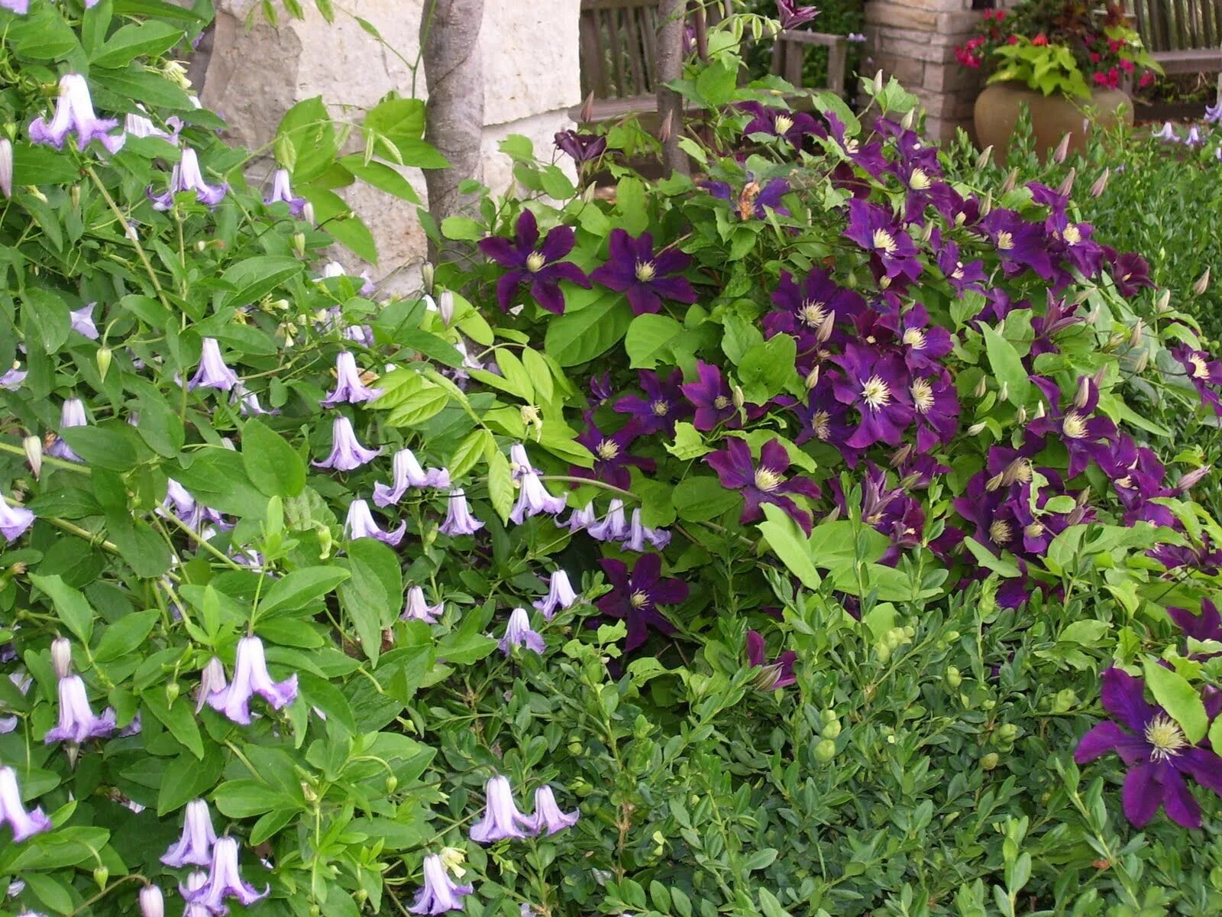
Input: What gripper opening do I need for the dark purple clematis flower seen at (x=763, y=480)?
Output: 0.09 metres
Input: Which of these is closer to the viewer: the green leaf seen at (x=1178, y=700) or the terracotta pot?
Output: the green leaf
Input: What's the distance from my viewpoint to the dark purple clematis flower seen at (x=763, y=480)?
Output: 1.43 metres
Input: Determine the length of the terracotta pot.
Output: 0.41 metres
